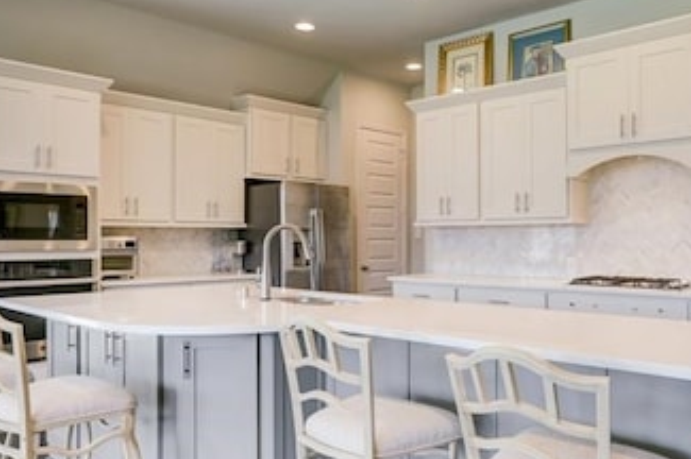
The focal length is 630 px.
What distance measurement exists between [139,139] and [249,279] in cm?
148

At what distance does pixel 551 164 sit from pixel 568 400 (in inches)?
114

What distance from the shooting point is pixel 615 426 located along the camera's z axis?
192cm

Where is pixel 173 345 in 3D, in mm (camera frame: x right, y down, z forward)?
(-715, 486, 2694)

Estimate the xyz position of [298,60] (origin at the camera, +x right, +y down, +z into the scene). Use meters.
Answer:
(-0.45, -1.69, 6.36)

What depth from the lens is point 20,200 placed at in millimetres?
4400

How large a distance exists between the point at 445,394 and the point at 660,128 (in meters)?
2.60

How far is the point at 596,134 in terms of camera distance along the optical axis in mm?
4205

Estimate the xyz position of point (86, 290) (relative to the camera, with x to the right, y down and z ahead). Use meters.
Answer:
(-1.85, 0.44, 4.66)

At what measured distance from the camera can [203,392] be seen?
2.66 m

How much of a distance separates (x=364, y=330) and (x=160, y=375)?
986 millimetres

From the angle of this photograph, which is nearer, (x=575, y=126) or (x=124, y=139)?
(x=575, y=126)

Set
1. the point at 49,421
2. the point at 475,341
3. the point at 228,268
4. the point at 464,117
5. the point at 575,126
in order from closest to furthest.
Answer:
the point at 475,341
the point at 49,421
the point at 575,126
the point at 464,117
the point at 228,268

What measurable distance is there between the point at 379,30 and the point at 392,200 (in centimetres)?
211

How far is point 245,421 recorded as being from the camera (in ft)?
8.68

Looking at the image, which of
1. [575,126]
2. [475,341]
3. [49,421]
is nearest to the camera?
[475,341]

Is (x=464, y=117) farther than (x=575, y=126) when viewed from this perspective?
Yes

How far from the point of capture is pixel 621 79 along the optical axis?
13.4 feet

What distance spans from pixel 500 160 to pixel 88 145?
3083mm

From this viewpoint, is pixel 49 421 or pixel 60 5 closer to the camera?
pixel 49 421

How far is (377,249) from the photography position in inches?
270

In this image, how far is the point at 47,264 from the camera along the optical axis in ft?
14.8

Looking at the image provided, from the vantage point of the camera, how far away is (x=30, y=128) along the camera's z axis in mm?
4464
